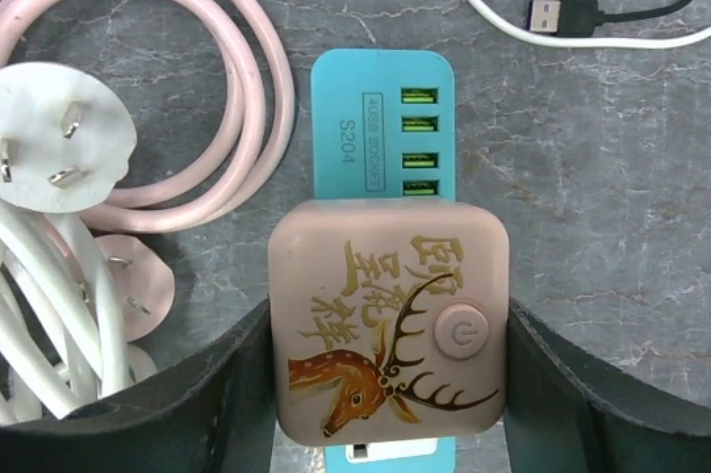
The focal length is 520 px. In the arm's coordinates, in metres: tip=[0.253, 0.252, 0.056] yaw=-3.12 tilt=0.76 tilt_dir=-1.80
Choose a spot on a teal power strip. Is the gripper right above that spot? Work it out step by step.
Teal power strip: pixel (383, 103)
Where the gripper would land: (390, 310)
Error right in the image ≈ 0.004 m
Error up in the image ≈ 0.062 m
Image right, in the arm's axes = (cos(yaw), sin(yaw)) = (cos(-3.12), sin(-3.12)) = (-1.000, -0.022)
Image up, in the arm's axes = (-sin(yaw), cos(yaw)) = (0.022, -1.000)
Move = error right · image right + error up · image up = 0.004 · (-1.000, -0.022) + 0.062 · (0.022, -1.000) = (-0.003, -0.062) m
Goal = tip + move = (0.253, 0.252) + (-0.003, -0.062) = (0.250, 0.190) m
Length of the move = √((-0.003)² + (-0.062)²) = 0.062 m
Lined up (within 0.02 m)? 0.062 ≥ 0.02, so no
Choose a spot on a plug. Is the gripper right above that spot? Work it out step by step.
Plug: pixel (59, 133)
Where the gripper would land: (390, 310)
Error right in the image ≈ -0.080 m
Error up in the image ≈ 0.050 m
Image right, in the arm's axes = (cos(yaw), sin(yaw)) = (cos(-3.12), sin(-3.12)) = (-1.000, -0.022)
Image up, in the arm's axes = (-sin(yaw), cos(yaw)) = (0.022, -1.000)
Move = error right · image right + error up · image up = -0.080 · (-1.000, -0.022) + 0.050 · (0.022, -1.000) = (0.081, -0.048) m
Goal = tip + move = (0.253, 0.252) + (0.081, -0.048) = (0.334, 0.204) m
Length of the move = √(0.081² + (-0.048)²) = 0.094 m
Lined up (within 0.02 m)? 0.094 ≥ 0.02, so no
